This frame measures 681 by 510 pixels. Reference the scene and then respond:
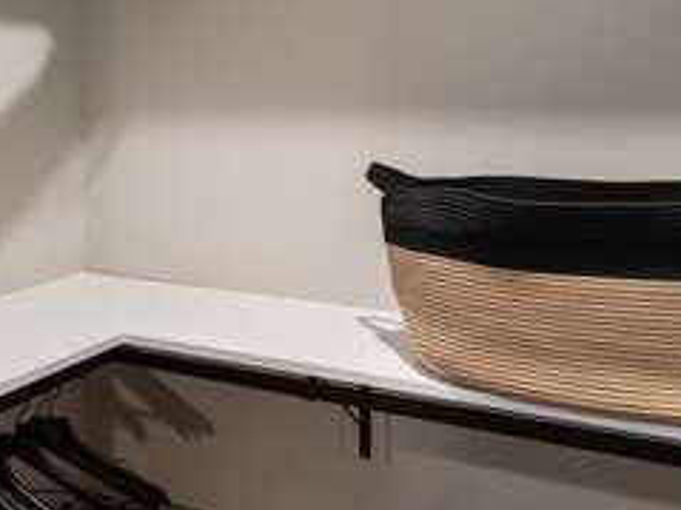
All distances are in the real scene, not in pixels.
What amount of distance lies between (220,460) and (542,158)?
0.91m

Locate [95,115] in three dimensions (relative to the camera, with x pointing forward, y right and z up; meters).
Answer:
(1.84, -0.55, 0.31)

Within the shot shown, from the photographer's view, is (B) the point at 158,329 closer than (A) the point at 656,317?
No

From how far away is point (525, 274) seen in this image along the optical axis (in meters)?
1.16

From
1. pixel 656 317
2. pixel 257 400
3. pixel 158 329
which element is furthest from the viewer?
pixel 257 400

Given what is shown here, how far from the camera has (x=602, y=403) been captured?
1.20 m

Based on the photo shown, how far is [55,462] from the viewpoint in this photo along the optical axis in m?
1.74

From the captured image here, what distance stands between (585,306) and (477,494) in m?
0.68

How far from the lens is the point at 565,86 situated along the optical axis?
5.01ft

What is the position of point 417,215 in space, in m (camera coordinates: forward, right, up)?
(1.22, 0.10, 0.06)

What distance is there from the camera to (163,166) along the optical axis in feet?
5.90

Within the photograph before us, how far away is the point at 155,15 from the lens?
1753 mm

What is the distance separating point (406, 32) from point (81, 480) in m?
1.14

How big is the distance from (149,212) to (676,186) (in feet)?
3.32

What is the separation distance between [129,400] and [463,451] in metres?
0.72

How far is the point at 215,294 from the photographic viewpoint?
177 centimetres

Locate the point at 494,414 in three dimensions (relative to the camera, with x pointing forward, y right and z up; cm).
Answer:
(130, 20, -21)

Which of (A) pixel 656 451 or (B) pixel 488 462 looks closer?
(A) pixel 656 451

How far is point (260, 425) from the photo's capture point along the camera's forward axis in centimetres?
183

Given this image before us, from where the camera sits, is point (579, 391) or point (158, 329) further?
point (158, 329)

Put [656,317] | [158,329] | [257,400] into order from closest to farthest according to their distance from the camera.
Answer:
[656,317] < [158,329] < [257,400]

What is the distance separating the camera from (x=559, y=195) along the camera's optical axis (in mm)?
1451

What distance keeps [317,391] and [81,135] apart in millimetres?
854
